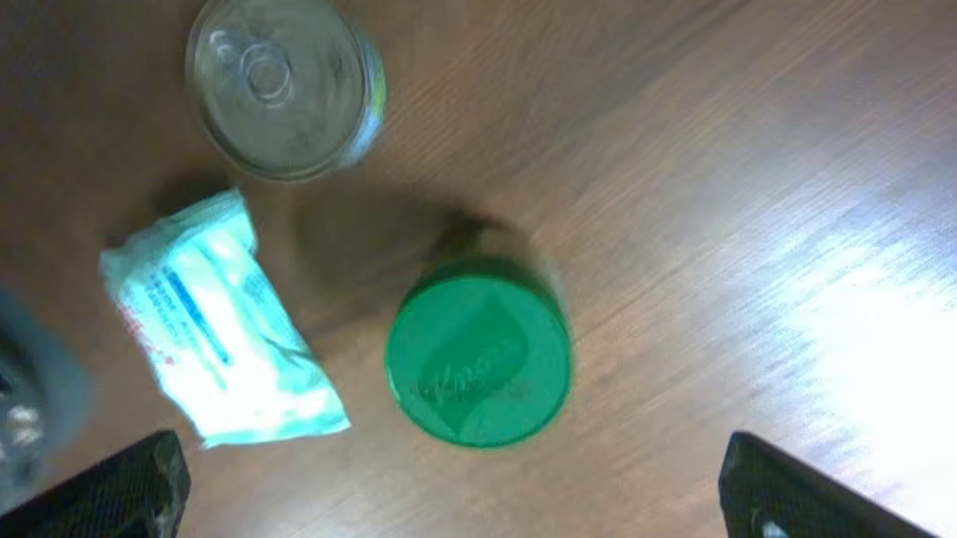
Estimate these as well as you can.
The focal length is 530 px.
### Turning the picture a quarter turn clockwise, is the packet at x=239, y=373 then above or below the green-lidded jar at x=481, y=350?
above

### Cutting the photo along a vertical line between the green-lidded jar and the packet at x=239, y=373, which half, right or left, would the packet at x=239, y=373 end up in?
left

